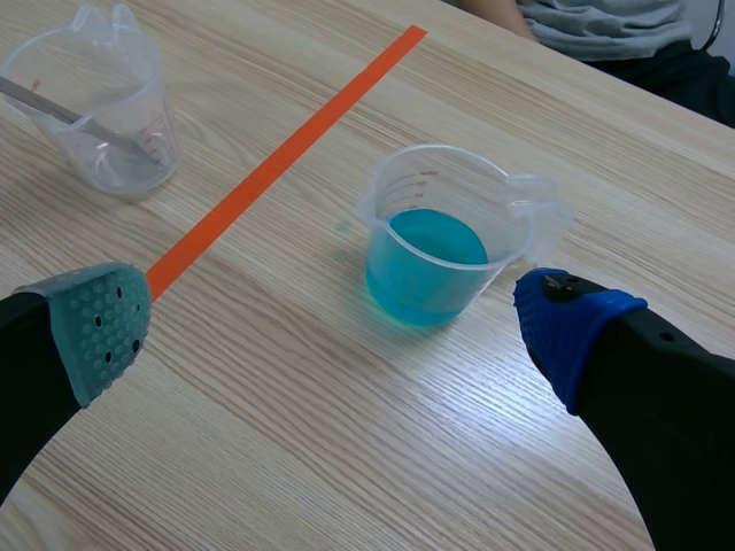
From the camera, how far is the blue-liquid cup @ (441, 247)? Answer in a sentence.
Measured from the camera, the blue-liquid cup @ (441, 247) is 31.3cm away.

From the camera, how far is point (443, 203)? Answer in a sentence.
Measured from the camera, point (443, 203) is 30.3cm away.

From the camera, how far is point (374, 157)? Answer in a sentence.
Measured from the camera, point (374, 157) is 37.7cm away.

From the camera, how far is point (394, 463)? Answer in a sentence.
Measured from the camera, point (394, 463) is 26.3cm away.

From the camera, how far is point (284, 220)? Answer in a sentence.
Measured from the camera, point (284, 220) is 33.7cm away.

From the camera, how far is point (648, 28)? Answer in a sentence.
Measured from the camera, point (648, 28) is 69.8cm away.

